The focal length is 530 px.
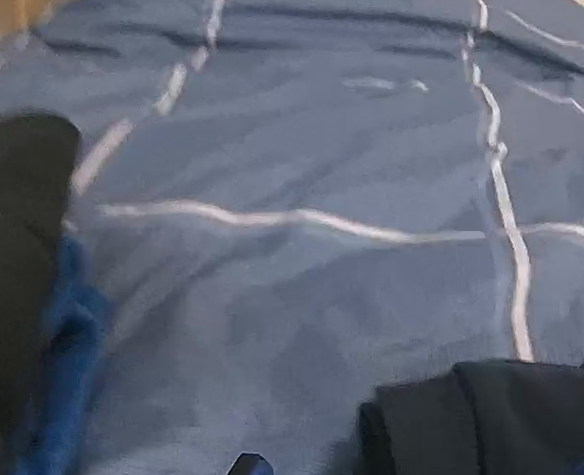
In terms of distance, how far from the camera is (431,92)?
50.7 centimetres

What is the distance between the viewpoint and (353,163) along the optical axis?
388 mm

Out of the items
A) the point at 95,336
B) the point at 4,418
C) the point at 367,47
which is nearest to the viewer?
the point at 4,418

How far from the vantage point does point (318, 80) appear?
532 millimetres

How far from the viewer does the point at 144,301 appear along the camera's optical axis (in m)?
0.295

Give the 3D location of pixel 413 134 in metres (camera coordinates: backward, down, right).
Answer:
(-0.424, -0.087, 0.097)

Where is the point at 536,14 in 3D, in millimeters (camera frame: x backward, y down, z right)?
(-677, -349, 337)

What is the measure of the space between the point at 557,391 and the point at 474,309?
10.4 centimetres

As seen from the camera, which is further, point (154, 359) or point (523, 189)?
point (523, 189)

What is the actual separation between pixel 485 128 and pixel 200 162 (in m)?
0.243

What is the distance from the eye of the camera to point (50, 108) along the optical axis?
0.483m

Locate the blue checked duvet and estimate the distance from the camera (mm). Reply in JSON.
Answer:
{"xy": [413, 174], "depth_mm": 380}

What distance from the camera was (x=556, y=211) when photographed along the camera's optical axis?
349 mm

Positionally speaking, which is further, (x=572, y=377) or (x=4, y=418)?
(x=572, y=377)

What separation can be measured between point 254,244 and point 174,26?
0.431 metres

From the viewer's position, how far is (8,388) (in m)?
0.139

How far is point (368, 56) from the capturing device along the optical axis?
597mm

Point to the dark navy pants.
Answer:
(551,459)

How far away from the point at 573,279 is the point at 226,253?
220 mm
